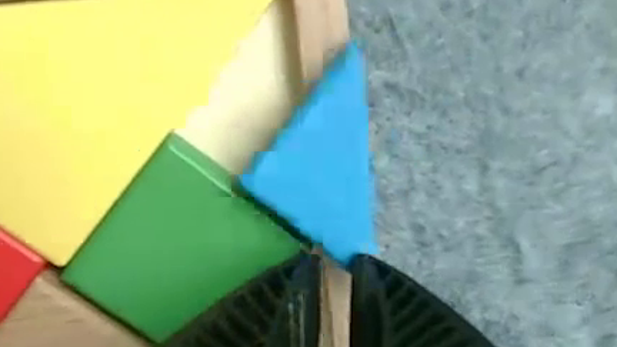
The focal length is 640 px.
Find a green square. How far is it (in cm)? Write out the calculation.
Position in the image: (176, 239)
Edge pixels: (129, 326), (235, 191)
Apparent span = √((235 - 129)² + (326 - 191)²) = 172 px
Real span ≈ 3.5 cm
Depth = focal length · real span / apparent span = 640 · 3.5 / 172 = 13.0 cm
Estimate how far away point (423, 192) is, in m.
0.138
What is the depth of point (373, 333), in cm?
11.1
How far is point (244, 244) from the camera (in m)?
0.128
